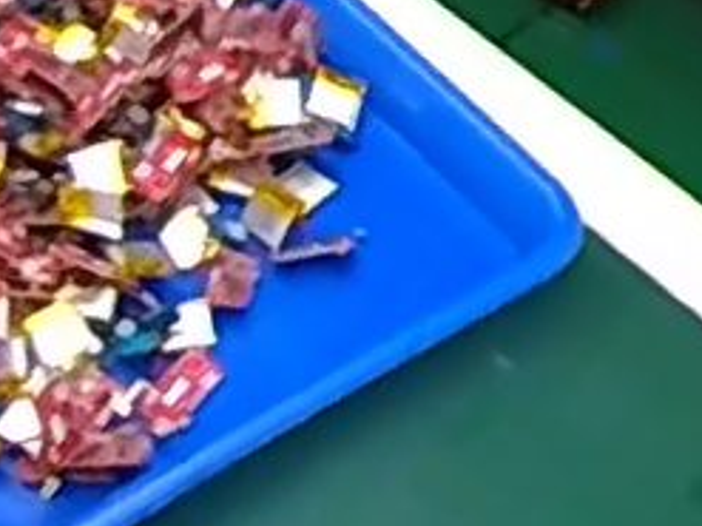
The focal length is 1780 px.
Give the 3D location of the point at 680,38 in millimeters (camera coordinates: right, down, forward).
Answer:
(143, -98, 765)

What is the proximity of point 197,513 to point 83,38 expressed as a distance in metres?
0.196

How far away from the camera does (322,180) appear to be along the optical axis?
658mm

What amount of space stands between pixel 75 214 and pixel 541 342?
6.54 inches

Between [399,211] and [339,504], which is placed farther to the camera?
[399,211]

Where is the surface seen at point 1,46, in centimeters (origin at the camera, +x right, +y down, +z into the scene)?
(-12.4, -7.7, 64.4)

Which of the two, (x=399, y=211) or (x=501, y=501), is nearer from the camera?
(x=501, y=501)

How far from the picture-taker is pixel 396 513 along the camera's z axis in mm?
588

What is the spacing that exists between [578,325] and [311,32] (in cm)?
15.7

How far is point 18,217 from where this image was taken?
24.34 inches

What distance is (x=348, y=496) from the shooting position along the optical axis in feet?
1.931

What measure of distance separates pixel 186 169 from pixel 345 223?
0.197ft

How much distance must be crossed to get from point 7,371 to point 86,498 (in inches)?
2.26

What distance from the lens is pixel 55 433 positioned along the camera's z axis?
0.569 m

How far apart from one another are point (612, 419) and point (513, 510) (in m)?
0.045

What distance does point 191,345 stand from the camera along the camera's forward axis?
606 millimetres

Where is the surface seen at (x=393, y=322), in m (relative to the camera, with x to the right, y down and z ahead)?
(0.014, 0.020, 0.600)

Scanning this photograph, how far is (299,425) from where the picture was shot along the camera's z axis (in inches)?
23.25

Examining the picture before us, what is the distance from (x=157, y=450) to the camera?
1.905 ft

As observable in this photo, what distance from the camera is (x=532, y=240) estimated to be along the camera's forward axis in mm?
617
